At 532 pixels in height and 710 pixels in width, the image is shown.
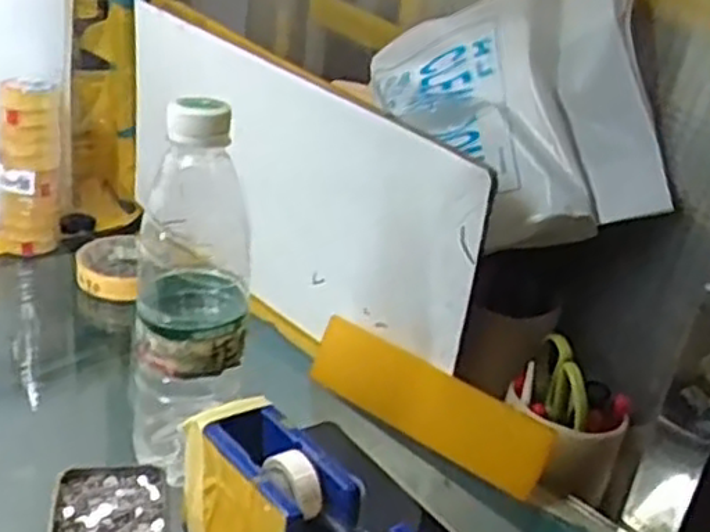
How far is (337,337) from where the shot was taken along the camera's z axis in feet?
2.11

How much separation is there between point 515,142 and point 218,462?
0.29 m

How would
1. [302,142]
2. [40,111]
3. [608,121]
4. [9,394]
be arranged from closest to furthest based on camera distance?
[608,121], [302,142], [40,111], [9,394]

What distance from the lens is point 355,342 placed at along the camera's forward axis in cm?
63.5

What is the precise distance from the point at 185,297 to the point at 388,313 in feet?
0.53

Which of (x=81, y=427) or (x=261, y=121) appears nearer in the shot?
(x=261, y=121)

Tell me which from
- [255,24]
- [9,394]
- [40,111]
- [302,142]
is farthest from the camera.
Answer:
[255,24]

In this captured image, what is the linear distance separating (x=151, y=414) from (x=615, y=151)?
34.0 cm

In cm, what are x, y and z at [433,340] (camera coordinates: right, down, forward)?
(5.5, 5.2, 60.9)

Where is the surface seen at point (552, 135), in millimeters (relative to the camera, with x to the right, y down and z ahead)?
(134, -89, 588)

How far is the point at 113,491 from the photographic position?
503 millimetres

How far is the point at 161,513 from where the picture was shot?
0.49 metres

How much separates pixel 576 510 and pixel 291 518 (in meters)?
0.24

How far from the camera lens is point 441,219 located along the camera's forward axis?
1.887 feet

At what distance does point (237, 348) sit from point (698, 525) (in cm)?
59.6

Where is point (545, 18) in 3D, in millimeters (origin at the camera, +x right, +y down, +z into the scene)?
(139, -180, 632)

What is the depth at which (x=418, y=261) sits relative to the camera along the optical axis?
60.5 centimetres

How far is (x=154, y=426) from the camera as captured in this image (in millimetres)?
525

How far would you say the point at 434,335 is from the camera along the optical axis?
606 millimetres

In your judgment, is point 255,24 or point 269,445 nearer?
point 269,445

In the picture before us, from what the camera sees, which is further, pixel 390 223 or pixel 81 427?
pixel 81 427

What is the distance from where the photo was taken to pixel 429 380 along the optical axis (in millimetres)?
606

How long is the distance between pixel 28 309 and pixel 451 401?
432 millimetres
